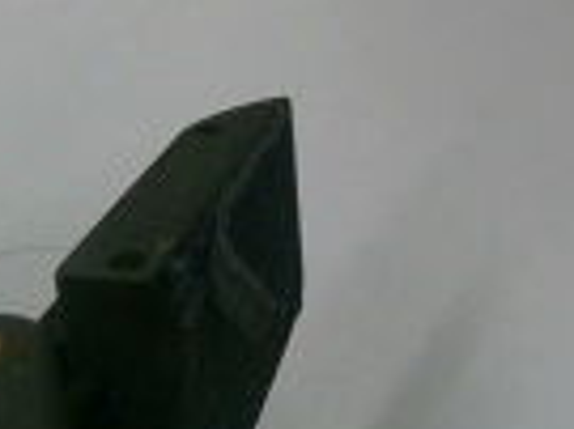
Pixel x=384, y=167 vs pixel x=197, y=210, which is nearer the lens? Tell me briefly.
Looking at pixel x=384, y=167 and pixel x=197, y=210, the camera sits closer to pixel x=197, y=210.
Which one is more distant from the lens: pixel x=482, y=2 or pixel x=138, y=329? Tell me briefly.
Between pixel x=482, y=2 and pixel x=138, y=329, the more distant from the lens is pixel x=482, y=2.
is pixel x=474, y=108 further away than 310 mm from cam
Return a boolean.
false
how far away is pixel x=155, y=405 from the camera in this shot
Tell me briefly.
Seen from the camera, pixel x=155, y=405 lies at a depth of 76 mm.
Does pixel x=435, y=48 lie beyond 90 mm of the camera? Return a boolean.
true
what is distance between pixel x=435, y=48 and pixel x=138, y=329
Tell me briefly.
The Euclidean distance from pixel x=435, y=48 to pixel x=138, y=329 measures 149 mm.
